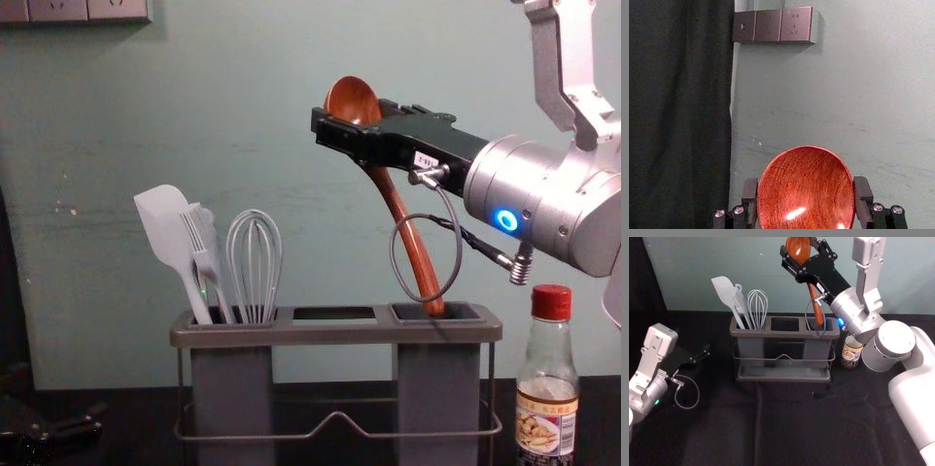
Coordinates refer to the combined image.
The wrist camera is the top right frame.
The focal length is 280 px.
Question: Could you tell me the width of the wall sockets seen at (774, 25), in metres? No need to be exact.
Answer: 0.08 m

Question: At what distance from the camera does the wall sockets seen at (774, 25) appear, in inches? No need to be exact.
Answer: 29 in

